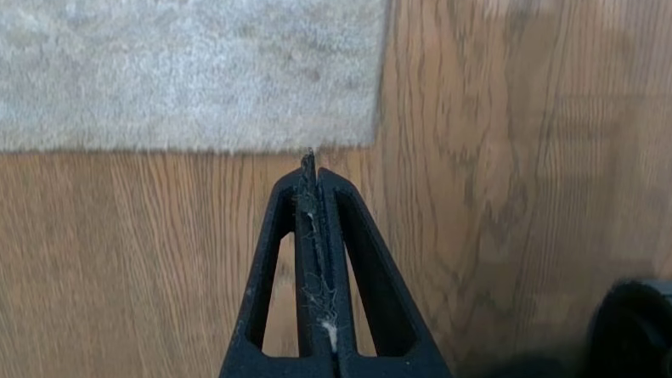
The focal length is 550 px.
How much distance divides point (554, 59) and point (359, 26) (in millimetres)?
165

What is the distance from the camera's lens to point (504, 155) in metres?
0.506

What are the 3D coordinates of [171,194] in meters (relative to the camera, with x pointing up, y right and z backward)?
(-0.006, -0.152, -0.490)

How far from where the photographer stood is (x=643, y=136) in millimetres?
510

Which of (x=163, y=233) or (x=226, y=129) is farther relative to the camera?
(x=163, y=233)

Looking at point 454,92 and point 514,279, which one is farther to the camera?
point 514,279

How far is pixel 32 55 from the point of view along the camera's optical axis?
16.62 inches

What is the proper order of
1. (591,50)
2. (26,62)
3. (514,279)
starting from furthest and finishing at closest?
(514,279) > (591,50) > (26,62)

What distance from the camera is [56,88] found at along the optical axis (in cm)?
43.3

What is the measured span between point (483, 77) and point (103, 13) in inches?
12.31

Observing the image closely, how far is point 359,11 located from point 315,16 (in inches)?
1.35

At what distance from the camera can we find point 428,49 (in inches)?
18.32

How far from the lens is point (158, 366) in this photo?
56.4 cm

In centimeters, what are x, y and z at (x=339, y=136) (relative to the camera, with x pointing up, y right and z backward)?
(4.3, 0.1, -46.6)

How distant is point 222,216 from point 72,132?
0.151 meters

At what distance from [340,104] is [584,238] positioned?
273 mm

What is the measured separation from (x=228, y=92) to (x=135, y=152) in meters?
0.105

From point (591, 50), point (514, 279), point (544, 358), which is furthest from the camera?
point (544, 358)

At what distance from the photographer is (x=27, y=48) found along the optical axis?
420 millimetres

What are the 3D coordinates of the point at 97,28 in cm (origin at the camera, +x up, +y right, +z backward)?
(12.8, -19.0, -42.0)

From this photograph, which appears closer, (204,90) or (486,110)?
(204,90)

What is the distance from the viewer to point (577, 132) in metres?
0.504

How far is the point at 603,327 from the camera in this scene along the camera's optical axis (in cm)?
55.6
